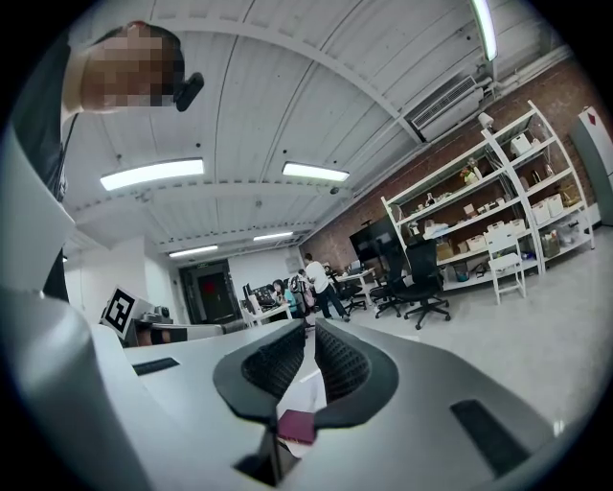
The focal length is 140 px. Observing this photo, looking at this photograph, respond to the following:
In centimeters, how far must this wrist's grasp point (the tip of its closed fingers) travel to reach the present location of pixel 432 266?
236.7

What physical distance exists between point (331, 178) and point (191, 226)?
3.480 metres

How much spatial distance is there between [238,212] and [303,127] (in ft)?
8.072

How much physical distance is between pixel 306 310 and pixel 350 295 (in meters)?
1.046

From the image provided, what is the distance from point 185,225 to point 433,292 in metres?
4.897

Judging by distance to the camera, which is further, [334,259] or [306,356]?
[334,259]

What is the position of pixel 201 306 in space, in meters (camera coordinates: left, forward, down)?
(4.213, 4.677, 2.208)

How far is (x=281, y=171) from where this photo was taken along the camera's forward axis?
2451 mm

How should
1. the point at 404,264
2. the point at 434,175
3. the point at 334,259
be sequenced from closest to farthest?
the point at 434,175, the point at 404,264, the point at 334,259

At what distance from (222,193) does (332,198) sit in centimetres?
308.6

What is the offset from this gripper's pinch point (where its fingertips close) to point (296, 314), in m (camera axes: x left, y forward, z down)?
(0.260, 2.710, 1.262)

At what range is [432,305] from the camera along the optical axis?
163.7 cm

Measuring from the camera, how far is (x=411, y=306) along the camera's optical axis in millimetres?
2241

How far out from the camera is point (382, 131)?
6.657ft

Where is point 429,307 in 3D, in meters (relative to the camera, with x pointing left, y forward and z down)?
(-1.703, 1.623, 0.815)

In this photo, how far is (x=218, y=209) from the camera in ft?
9.441

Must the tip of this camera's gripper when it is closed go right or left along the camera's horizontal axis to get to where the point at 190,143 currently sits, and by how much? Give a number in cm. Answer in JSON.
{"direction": "left", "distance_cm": 147.8}

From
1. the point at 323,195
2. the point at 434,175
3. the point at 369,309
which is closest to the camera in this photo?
the point at 434,175

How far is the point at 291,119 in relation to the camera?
1.514m

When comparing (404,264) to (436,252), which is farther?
(404,264)

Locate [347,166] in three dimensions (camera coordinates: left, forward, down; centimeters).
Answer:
(-83.0, 287.5, -183.8)

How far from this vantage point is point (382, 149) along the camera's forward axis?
252.1 cm

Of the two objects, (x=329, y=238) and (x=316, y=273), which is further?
(x=329, y=238)

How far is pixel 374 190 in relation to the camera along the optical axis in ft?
11.217

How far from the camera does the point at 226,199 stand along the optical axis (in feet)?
8.784

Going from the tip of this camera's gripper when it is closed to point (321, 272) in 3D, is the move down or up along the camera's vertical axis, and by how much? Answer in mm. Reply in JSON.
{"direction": "down", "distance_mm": 434}

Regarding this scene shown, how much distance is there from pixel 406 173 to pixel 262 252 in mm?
5136
